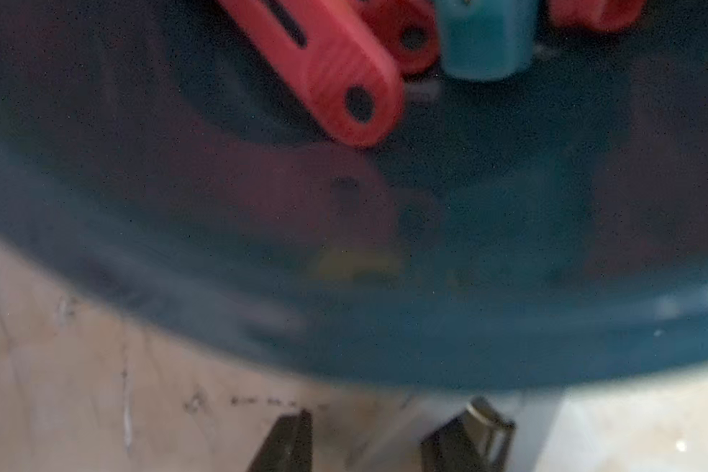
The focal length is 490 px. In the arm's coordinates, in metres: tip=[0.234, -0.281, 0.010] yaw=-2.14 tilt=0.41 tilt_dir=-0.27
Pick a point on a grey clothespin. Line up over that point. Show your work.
Grey clothespin: pixel (534, 434)
Where the gripper would land: (361, 429)
Error right in the picture ≈ 0.034 m
Error up in the picture ≈ 0.000 m
Picture right, in the arm's axes = (cos(yaw), sin(yaw)) = (cos(-2.14), sin(-2.14)) = (-0.539, -0.842)
Picture up, in the arm's axes = (-sin(yaw), cos(yaw)) = (0.842, -0.539)
Move = error right × picture right + error up × picture up = 0.034 × (-0.539, -0.842) + 0.000 × (0.842, -0.539) = (-0.018, -0.029) m
Target = tip + move = (0.234, -0.281) + (-0.018, -0.029) = (0.216, -0.310) m
Distance to move = √((-0.018)² + (-0.029)²) = 0.034 m
Lined up to begin with (within 0.02 m)? 0.034 ≥ 0.02, so no
